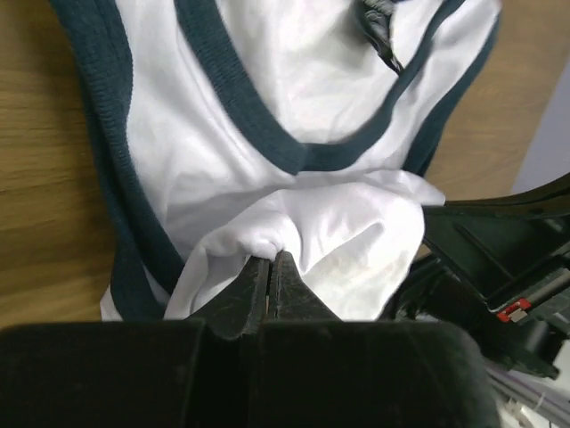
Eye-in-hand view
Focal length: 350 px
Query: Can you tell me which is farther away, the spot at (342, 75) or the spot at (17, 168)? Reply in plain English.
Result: I'd go with the spot at (342, 75).
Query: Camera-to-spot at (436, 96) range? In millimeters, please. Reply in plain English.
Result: The spot at (436, 96) sits about 260 millimetres away.
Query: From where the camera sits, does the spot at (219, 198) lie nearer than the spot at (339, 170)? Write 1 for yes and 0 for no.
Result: 1
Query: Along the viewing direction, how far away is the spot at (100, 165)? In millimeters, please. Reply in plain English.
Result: I'd say 128 millimetres.
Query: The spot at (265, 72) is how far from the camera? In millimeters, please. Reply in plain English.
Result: About 158 millimetres from the camera.
